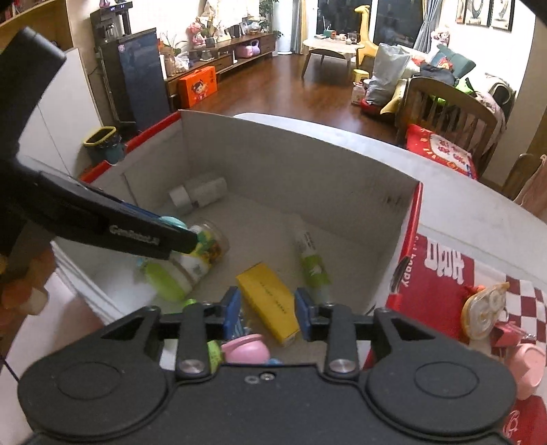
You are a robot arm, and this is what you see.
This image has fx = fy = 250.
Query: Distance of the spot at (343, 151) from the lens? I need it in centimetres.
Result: 21
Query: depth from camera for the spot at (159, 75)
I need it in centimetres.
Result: 170
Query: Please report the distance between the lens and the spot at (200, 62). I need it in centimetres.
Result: 216
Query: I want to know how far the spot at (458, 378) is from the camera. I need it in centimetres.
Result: 4
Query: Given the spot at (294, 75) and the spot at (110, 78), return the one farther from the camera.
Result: spot at (294, 75)
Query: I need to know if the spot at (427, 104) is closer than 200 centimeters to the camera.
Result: Yes
